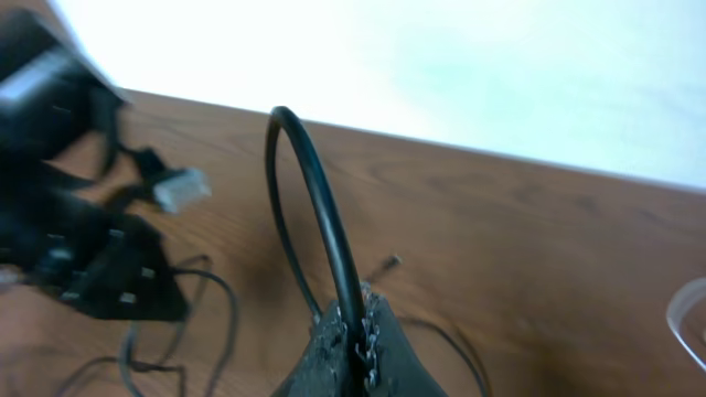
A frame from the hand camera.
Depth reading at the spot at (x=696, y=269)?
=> 456 millimetres
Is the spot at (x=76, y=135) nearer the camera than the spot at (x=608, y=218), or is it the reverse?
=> the spot at (x=76, y=135)
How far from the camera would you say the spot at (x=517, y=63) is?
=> 506 millimetres
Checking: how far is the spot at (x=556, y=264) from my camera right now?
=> 478 millimetres
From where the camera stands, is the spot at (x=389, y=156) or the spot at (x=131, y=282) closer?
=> the spot at (x=131, y=282)
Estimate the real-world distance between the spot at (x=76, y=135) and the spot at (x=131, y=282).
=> 106 millimetres
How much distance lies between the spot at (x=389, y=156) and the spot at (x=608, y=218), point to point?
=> 354 millimetres
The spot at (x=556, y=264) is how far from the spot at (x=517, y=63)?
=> 285 millimetres
